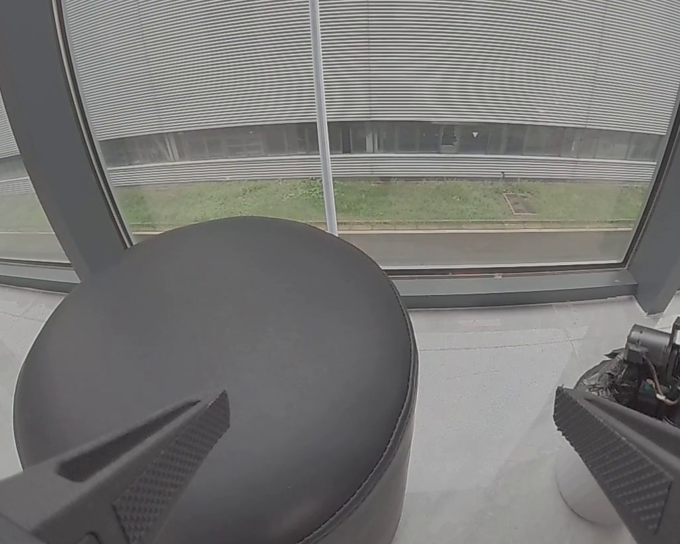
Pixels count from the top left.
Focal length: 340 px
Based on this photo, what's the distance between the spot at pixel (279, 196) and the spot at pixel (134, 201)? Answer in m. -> About 0.400m.
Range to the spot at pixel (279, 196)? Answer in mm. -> Around 783mm.
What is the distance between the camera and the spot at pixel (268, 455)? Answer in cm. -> The spot at pixel (268, 455) sits about 17.3cm away.
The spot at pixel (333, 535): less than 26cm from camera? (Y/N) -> Y.
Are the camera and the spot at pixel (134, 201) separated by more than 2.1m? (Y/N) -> N.
